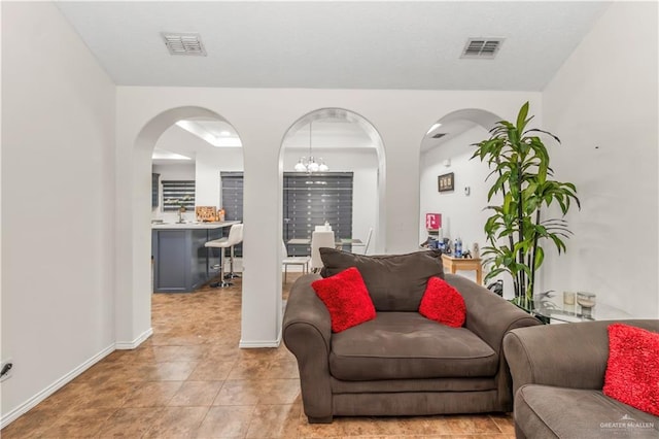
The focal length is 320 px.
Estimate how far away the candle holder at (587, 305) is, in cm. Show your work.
Endpoints: (586, 292), (586, 319)
Real span ≈ 17.2 cm
Span in the image = 319 − 292 = 27 px
Distance from the camera = focal length × real span ÷ span in the image = 320 × 17.2 ÷ 27 = 203.9 cm
